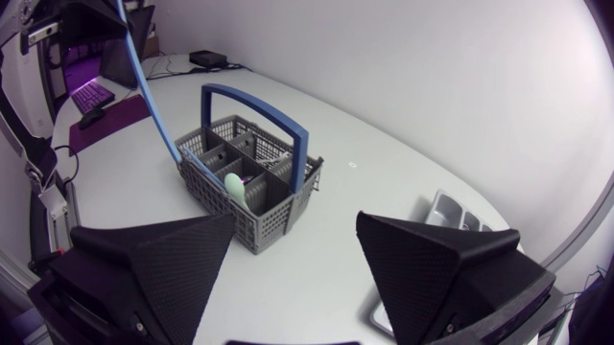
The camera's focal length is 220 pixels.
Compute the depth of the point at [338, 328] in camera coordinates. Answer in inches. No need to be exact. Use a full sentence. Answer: Relative to the camera, the point at [338, 328] sits at a depth of 10 in.
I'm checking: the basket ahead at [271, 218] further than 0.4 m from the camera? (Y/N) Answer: N
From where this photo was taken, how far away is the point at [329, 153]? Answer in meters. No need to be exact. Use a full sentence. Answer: In camera coordinates, the point at [329, 153] has a depth of 0.58 m.
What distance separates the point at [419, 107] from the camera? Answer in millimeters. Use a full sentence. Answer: Seen from the camera, the point at [419, 107] lies at a depth of 625 mm.
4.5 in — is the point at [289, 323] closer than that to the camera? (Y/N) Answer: N
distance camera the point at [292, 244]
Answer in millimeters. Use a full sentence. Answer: In this image, the depth of the point at [292, 244] is roughly 358 mm.
